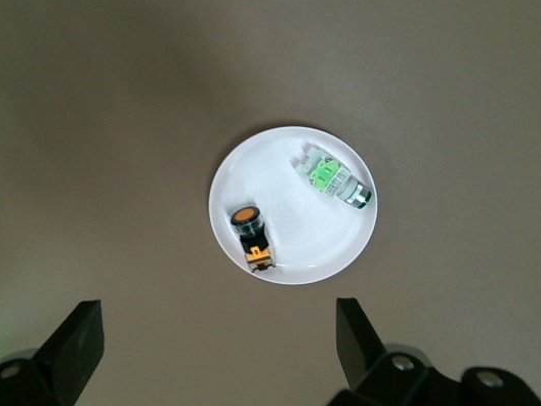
Do you know how wide the plate at (319, 234) is? Round it.

It measures about 18 cm.

Estimate depth: the plate at (319, 234). Round it.

Its depth is about 46 cm.

